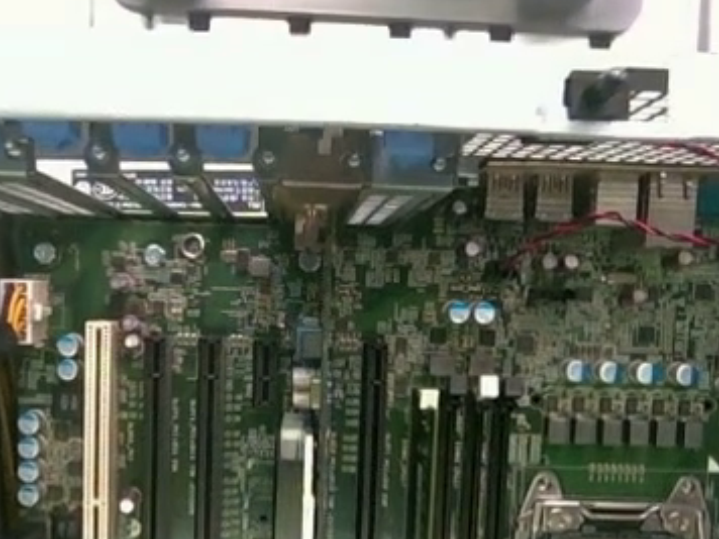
camera-to-surface at x=77, y=537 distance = 28.6 centimeters
distance from camera to the surface at x=198, y=29 = 32.2 centimeters
the surface at x=404, y=41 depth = 15.5 centimeters
measured depth of the surface at x=423, y=338 = 30.4 centimeters
the surface at x=392, y=463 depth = 30.0 centimeters
